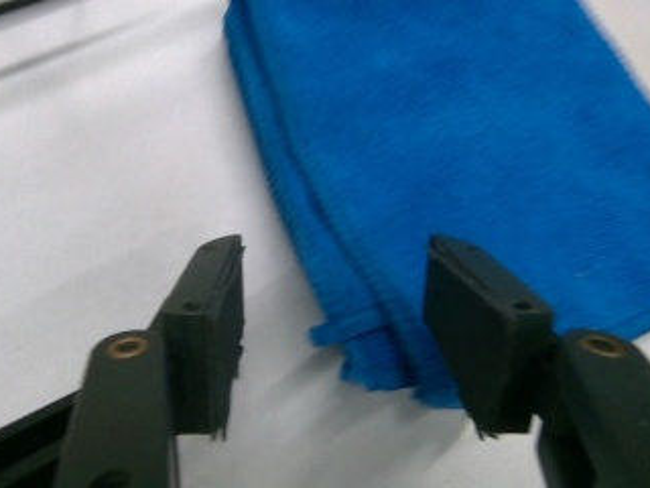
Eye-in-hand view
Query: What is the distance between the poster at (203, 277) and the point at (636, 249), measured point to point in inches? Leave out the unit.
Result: not visible
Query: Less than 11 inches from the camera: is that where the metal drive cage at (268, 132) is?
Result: no metal drive cage in view
